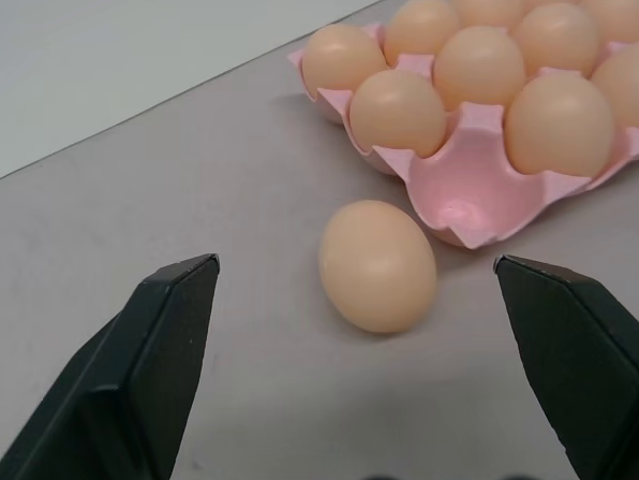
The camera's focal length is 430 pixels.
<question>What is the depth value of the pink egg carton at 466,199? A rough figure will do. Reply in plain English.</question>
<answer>It's about 18 centimetres away.</answer>
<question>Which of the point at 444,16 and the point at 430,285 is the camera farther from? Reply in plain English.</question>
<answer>That's the point at 444,16.</answer>
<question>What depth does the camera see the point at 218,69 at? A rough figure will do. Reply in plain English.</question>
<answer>It's roughly 27 centimetres from the lens.</answer>
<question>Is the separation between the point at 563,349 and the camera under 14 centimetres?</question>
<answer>yes</answer>
